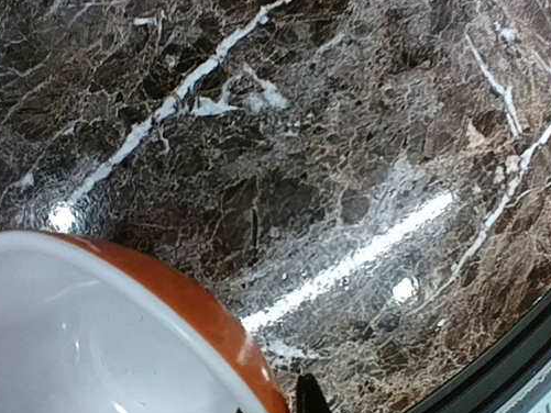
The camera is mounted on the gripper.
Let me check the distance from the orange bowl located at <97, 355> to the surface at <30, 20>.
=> 16.2 centimeters.
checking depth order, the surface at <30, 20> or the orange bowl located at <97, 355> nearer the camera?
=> The orange bowl located at <97, 355>.
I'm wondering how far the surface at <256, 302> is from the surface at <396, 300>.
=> 7.4 centimeters.
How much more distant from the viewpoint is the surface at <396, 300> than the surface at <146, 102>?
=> 2.7 centimeters.
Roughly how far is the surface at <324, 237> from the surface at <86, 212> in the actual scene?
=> 11.3 centimeters.
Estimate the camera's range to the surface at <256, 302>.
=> 17.6 centimeters.
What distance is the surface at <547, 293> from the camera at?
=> 21.0 centimeters.
